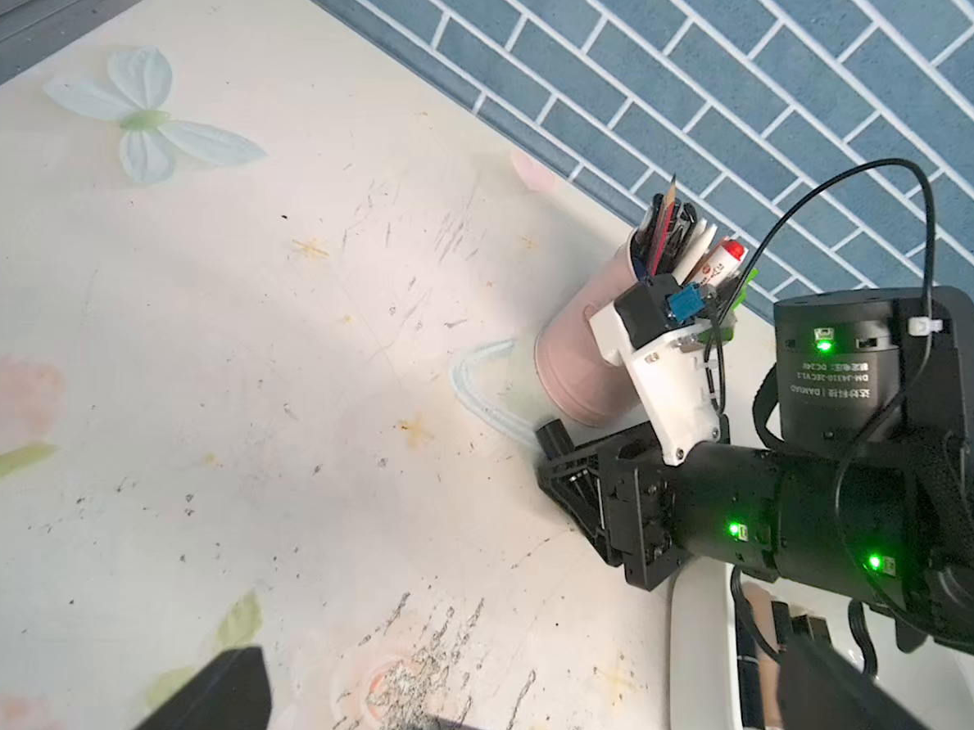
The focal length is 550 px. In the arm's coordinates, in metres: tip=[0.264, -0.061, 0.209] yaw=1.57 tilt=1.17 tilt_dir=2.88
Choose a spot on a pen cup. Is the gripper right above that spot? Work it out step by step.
Pen cup: at (573, 359)
Spot straight below the gripper: (271, 722)
Gap right in the image ≈ 0.146 m
Gap up in the image ≈ 0.203 m
Image right, in the arm's axes = (cos(yaw), sin(yaw)) = (cos(1.57), sin(1.57)) = (0.001, 1.000)
Image up, in the arm's axes = (-sin(yaw), cos(yaw)) = (-1.000, 0.001)
Move = gap right × image right + gap up × image up = 0.146 × (0.001, 1.000) + 0.203 × (-1.000, 0.001) = (-0.203, 0.146) m
Target = tip + move = (0.264, -0.061) + (-0.203, 0.146) = (0.061, 0.085) m
Length of the move = √((-0.203)² + 0.146²) = 0.250 m
Lined up (within 0.02 m)? 0.250 ≥ 0.02, so no
